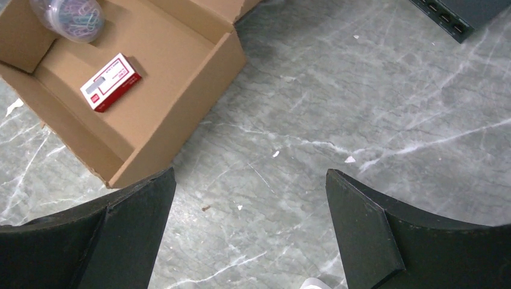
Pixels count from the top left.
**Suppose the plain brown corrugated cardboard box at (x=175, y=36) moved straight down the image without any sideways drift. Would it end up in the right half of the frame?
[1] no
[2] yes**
[1]

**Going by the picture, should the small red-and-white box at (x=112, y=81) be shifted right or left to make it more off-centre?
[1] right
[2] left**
[2]

